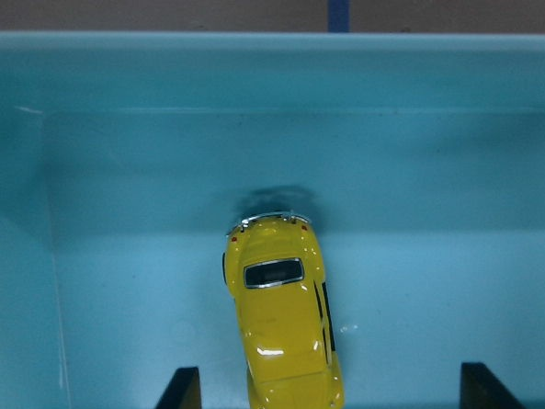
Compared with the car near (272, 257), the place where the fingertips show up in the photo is lower.
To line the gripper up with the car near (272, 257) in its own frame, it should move 2.2 centimeters left and 4.0 centimeters up.
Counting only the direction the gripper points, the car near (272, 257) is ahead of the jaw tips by 2.9 centimeters.
